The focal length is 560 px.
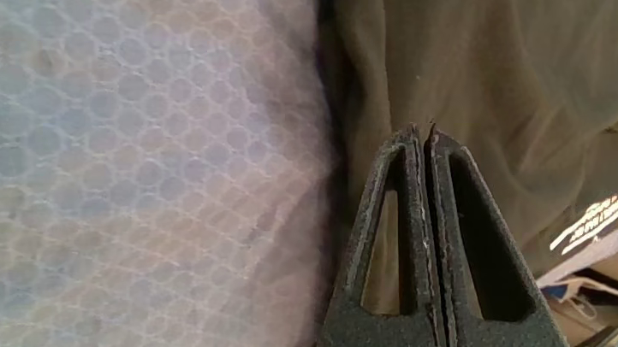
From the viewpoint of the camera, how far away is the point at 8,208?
14.0cm

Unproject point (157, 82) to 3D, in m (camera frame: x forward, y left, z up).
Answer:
(0.154, 0.040, 0.024)

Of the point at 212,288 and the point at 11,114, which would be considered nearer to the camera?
the point at 11,114

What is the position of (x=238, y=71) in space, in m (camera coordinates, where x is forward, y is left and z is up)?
(0.169, 0.021, 0.031)

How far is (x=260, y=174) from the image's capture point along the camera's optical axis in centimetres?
18.5

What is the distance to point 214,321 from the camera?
200 mm

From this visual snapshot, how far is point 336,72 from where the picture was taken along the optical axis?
191 millimetres

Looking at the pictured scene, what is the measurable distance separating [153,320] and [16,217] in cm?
5.8

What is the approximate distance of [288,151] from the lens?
190 millimetres

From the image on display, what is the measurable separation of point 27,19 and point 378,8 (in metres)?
0.099

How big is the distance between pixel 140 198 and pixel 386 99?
8.5cm

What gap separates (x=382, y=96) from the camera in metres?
0.188

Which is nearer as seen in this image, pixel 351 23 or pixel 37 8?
pixel 37 8

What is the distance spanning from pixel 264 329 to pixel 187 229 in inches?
2.57

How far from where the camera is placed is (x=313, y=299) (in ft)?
0.756

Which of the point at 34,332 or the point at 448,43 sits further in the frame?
the point at 448,43

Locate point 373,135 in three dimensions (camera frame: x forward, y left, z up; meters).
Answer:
(0.194, -0.023, 0.013)

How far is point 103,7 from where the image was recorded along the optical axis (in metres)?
0.140

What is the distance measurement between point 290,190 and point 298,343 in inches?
3.08

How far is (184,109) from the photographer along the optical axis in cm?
16.1

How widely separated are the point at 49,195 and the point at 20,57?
34 millimetres
